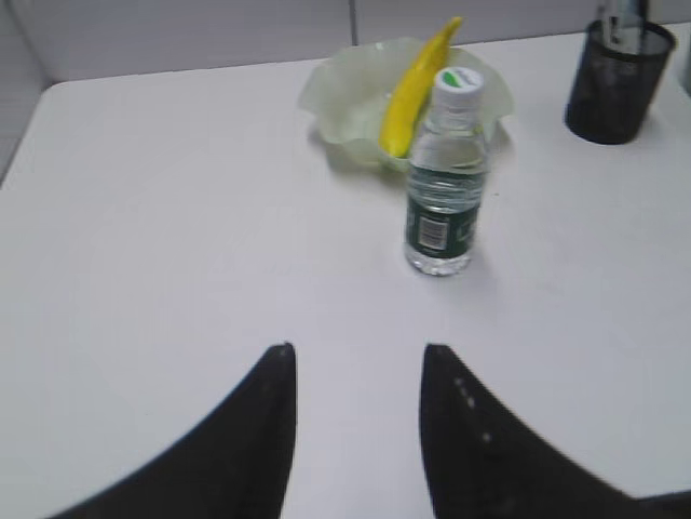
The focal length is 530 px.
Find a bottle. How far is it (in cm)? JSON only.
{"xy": [447, 156], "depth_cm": 37.0}
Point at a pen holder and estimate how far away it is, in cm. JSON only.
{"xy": [615, 83], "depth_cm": 52.5}
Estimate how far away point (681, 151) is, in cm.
55.8
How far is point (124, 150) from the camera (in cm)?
57.8
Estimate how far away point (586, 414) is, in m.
0.368
